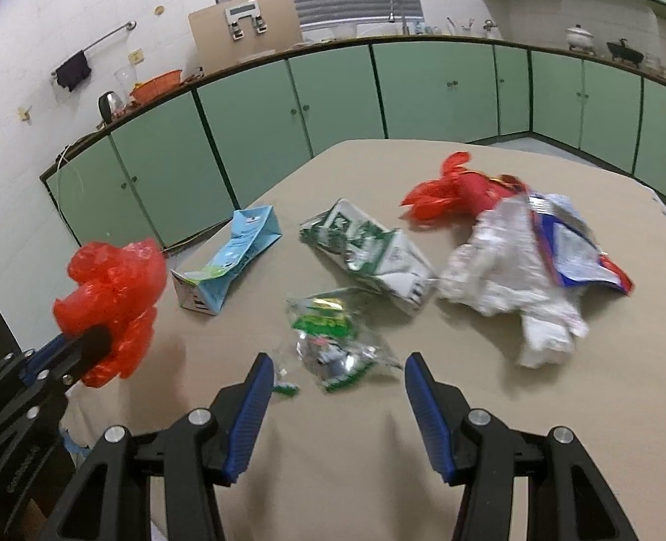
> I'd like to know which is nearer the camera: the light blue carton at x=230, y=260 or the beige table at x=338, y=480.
Closer: the beige table
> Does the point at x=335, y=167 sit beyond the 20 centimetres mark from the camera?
yes
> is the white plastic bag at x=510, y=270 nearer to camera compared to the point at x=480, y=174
yes
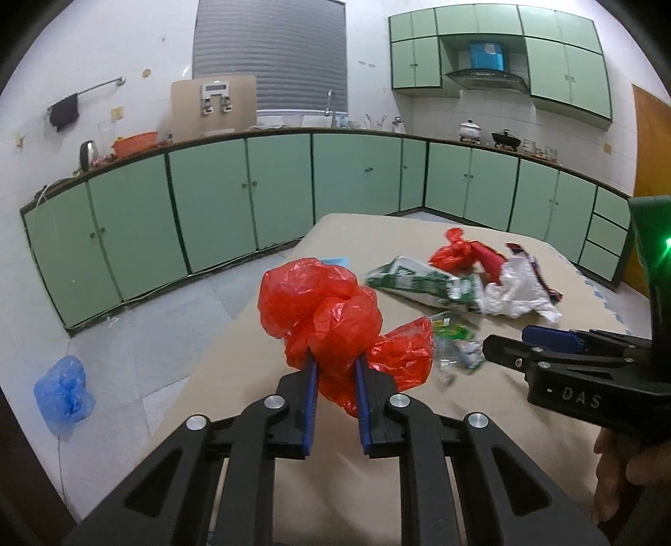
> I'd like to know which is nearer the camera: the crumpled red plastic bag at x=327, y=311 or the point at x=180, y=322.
Closer: the crumpled red plastic bag at x=327, y=311
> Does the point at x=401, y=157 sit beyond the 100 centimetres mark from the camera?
yes
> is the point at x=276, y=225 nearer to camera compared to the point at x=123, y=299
no
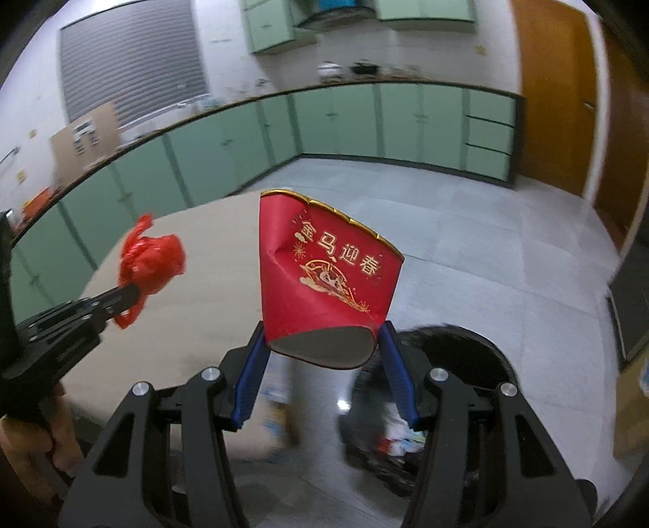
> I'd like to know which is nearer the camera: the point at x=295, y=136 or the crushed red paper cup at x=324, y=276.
Closer: the crushed red paper cup at x=324, y=276
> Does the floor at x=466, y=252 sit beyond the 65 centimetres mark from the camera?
yes
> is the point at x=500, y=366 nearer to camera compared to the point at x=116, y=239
yes
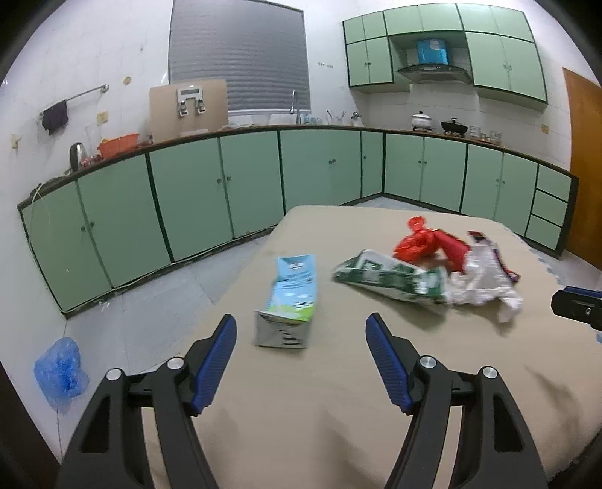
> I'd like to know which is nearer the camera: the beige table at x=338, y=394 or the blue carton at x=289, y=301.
Closer: the beige table
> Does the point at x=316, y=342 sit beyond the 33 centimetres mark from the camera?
no
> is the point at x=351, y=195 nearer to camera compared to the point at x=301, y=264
no
